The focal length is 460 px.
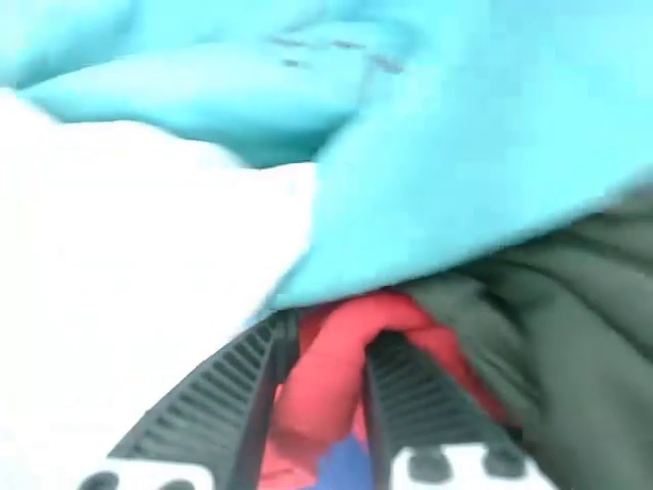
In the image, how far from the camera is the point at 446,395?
9.3 centimetres

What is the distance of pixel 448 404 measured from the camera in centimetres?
9.0

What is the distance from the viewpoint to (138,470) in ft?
0.239

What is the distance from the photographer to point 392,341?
116mm

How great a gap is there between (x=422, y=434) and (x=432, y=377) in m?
0.019

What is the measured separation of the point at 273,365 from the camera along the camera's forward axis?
0.114 m

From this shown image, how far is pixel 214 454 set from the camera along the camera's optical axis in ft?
0.259

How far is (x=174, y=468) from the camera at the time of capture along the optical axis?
73mm

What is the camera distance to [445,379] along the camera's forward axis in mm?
99

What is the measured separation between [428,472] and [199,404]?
1.75 inches

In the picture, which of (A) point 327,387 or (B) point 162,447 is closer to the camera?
(B) point 162,447

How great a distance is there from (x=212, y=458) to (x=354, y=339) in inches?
1.83

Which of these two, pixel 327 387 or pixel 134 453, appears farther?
pixel 327 387

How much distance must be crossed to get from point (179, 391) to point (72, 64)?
0.120m

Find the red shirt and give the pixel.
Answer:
(329,373)

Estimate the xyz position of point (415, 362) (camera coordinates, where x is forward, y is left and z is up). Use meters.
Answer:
(0.106, -0.021, -0.027)

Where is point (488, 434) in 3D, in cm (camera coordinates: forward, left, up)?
(8.2, -2.9, -3.3)
